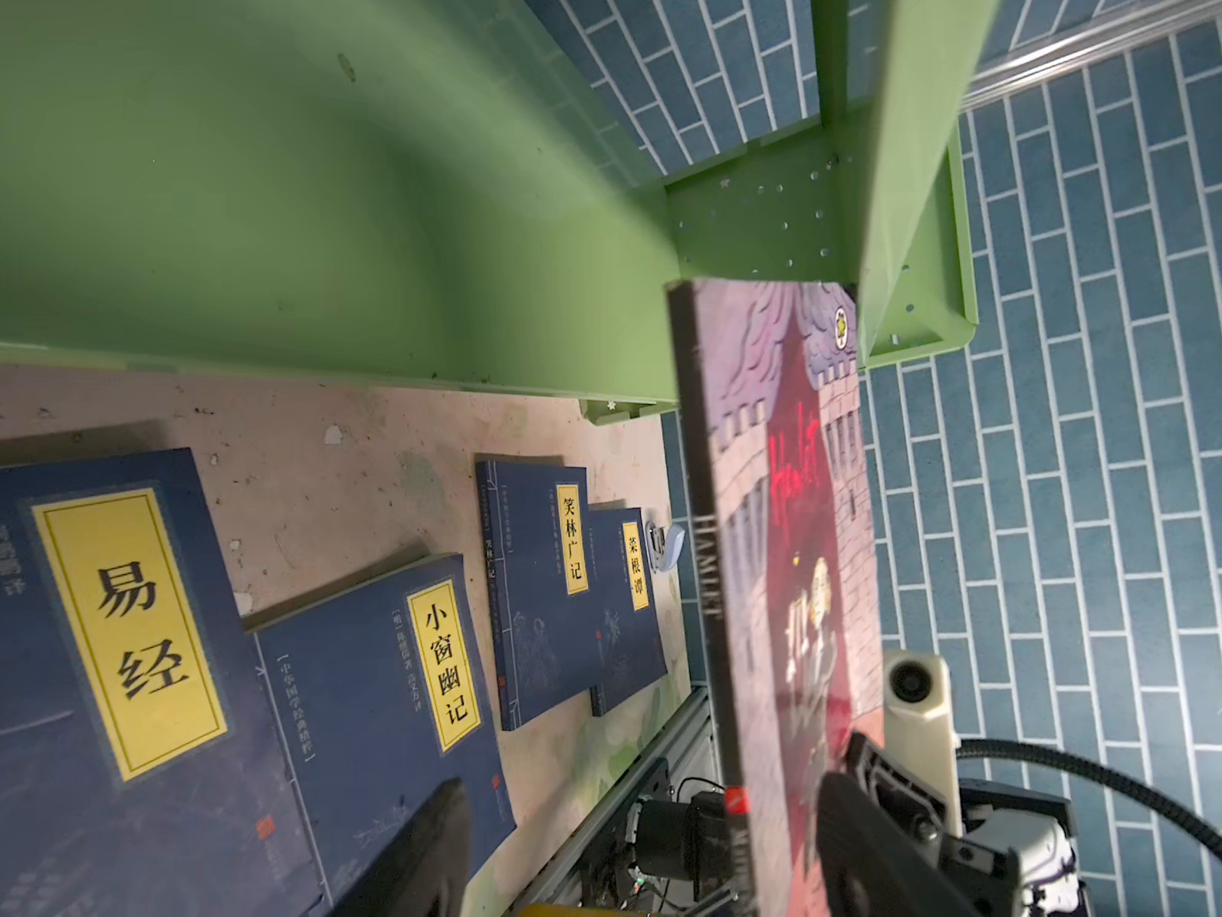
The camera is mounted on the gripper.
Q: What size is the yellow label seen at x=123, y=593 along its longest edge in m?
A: About 0.09 m.
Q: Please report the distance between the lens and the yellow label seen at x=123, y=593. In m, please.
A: About 0.18 m.
